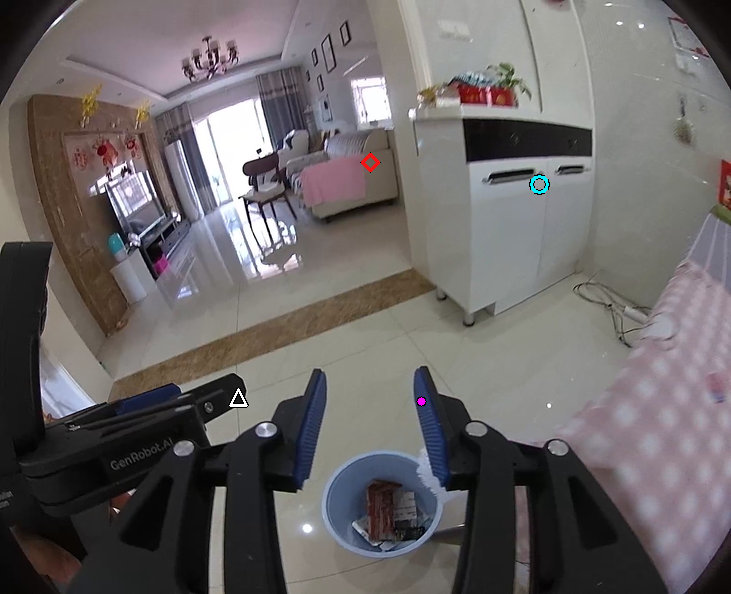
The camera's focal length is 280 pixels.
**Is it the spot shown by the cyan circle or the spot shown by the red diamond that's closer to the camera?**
the spot shown by the cyan circle

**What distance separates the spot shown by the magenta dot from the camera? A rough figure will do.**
10cm

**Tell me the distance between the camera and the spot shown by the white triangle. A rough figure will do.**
14cm

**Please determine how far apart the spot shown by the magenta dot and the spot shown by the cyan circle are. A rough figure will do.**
113cm

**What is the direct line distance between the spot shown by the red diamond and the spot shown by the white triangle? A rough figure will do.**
254cm

